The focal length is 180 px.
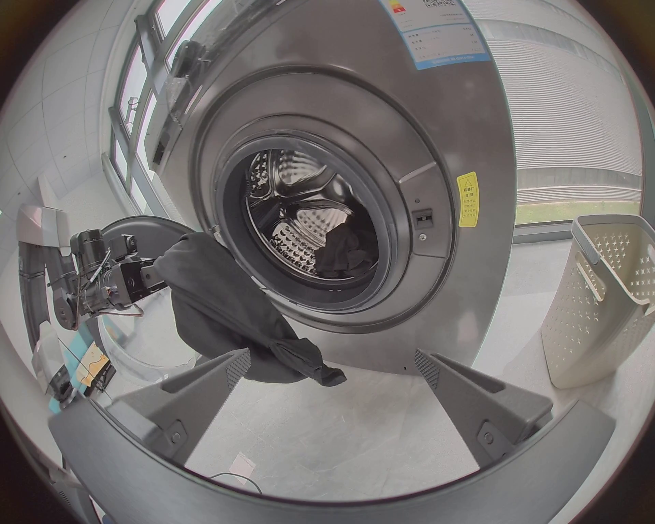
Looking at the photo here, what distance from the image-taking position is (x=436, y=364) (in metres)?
0.075

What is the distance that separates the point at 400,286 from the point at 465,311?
0.108 m

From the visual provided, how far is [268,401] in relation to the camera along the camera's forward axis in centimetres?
50.7

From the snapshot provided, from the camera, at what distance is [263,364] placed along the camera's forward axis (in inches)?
8.15

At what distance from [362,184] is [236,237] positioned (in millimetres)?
273

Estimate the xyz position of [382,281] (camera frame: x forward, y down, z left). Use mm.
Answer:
(247, 28, -79)

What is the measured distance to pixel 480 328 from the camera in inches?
8.70

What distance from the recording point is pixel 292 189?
0.539m

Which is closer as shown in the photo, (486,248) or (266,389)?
(486,248)

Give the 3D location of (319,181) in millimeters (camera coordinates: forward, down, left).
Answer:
(477, -230, 25)

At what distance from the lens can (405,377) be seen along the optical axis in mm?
424

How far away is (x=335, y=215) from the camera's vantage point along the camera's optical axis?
0.537 metres

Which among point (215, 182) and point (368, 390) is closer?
point (215, 182)

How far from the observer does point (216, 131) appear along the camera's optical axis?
0.184m

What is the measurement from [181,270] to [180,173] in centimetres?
23.2

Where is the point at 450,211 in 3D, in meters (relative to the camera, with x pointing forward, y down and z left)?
(0.150, -0.050, -0.120)

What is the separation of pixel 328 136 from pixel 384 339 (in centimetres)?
35.9

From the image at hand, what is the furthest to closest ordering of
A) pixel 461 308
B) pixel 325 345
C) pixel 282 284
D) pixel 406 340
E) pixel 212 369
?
pixel 325 345 > pixel 282 284 > pixel 406 340 > pixel 461 308 > pixel 212 369

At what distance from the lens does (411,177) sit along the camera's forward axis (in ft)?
0.491

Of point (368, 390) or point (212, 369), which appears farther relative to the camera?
point (368, 390)

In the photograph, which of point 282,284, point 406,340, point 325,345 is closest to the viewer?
point 406,340

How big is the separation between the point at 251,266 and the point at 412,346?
37.6 centimetres

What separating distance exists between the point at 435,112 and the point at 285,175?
0.495 meters
